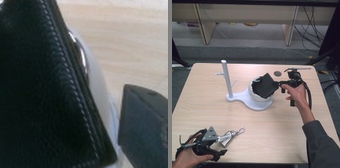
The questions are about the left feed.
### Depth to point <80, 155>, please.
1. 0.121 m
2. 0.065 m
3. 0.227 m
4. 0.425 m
1

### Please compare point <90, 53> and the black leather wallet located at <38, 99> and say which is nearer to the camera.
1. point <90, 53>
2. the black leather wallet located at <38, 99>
2

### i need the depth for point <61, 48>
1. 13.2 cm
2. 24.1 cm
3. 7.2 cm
1

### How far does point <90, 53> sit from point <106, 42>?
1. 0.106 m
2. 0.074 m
1

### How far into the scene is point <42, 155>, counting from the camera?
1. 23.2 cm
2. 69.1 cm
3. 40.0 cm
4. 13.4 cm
4

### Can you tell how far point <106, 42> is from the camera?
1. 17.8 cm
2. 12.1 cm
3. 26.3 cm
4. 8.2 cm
3

